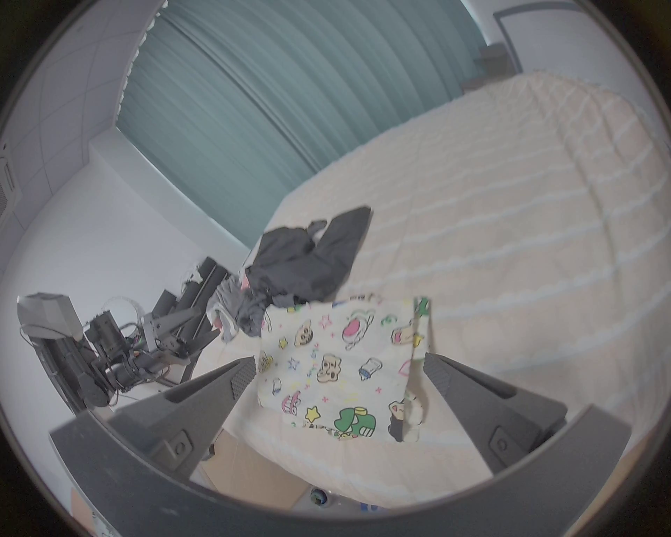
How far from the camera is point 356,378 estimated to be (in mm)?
211

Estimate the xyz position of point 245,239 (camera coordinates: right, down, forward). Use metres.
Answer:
(-1.281, -0.418, 2.418)

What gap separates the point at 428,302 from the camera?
0.236 metres

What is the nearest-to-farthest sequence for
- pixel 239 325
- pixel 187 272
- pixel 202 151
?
pixel 239 325 → pixel 202 151 → pixel 187 272

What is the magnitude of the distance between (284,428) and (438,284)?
352 millimetres

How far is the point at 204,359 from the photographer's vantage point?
594 millimetres

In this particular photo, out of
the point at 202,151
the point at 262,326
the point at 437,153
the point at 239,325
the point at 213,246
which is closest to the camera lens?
the point at 262,326

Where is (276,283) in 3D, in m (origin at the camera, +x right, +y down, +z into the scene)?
(-0.134, 0.032, 0.403)

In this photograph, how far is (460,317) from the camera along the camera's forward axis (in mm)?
202

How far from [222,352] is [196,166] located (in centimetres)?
214.0

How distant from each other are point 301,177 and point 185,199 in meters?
1.643

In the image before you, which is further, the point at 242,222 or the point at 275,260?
the point at 242,222

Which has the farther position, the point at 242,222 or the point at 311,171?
the point at 242,222

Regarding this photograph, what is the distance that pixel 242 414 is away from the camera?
31.8 cm

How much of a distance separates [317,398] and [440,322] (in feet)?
0.638

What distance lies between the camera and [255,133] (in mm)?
1303

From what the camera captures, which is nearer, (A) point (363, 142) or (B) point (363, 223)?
(B) point (363, 223)

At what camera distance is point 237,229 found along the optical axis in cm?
227.9

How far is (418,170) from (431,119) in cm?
55.4

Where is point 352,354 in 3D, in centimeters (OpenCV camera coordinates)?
(2.4, 11.8, 23.6)

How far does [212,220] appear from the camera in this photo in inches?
84.38

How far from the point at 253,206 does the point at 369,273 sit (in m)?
2.064

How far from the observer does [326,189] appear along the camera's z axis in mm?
855
